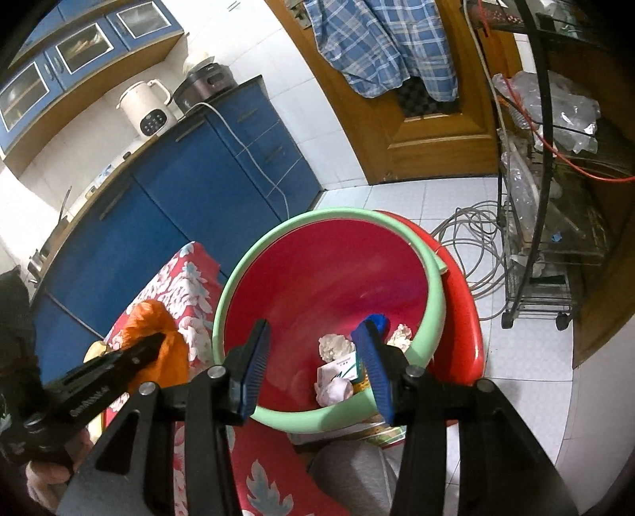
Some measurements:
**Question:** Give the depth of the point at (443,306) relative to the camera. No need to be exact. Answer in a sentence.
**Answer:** Relative to the camera, the point at (443,306) sits at a depth of 16 cm.

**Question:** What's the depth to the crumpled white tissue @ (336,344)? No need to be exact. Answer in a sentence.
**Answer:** The z-distance from the camera to the crumpled white tissue @ (336,344) is 40 cm.

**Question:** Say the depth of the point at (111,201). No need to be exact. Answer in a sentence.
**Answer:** The camera is separated from the point at (111,201) by 54 cm.

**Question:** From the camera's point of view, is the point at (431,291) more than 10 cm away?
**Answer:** yes

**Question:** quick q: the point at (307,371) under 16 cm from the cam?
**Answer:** no

